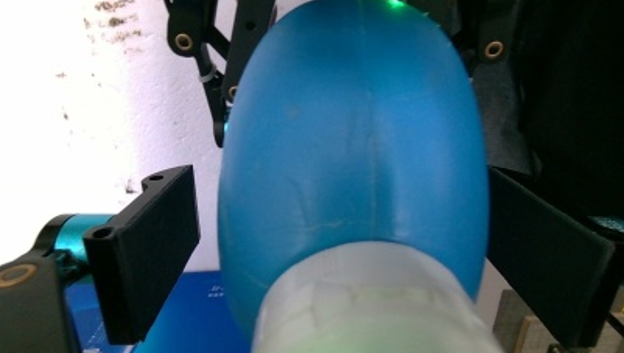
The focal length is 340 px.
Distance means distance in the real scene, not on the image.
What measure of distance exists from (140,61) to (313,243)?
0.260 meters

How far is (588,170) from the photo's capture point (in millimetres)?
297

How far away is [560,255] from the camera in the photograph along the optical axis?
2.84 inches

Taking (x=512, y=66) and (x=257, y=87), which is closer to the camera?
(x=257, y=87)

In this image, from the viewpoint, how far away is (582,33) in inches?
11.10

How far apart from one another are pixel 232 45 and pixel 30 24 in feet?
0.769

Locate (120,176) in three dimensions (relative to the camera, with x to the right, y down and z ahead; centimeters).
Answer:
(-16.3, 0.0, 28.3)

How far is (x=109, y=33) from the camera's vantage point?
9.72 inches

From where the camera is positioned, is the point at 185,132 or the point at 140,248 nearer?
the point at 140,248

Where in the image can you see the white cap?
[372, 308]

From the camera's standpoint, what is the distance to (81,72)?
0.254 meters

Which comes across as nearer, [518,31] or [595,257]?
[595,257]

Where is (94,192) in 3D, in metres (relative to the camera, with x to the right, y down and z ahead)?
(-0.187, 0.013, 0.285)

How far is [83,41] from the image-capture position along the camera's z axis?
24.7cm

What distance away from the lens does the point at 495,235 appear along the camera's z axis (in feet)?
0.297

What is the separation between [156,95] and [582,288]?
0.916 feet

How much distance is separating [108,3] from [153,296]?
252 millimetres

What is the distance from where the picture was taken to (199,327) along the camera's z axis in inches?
10.03
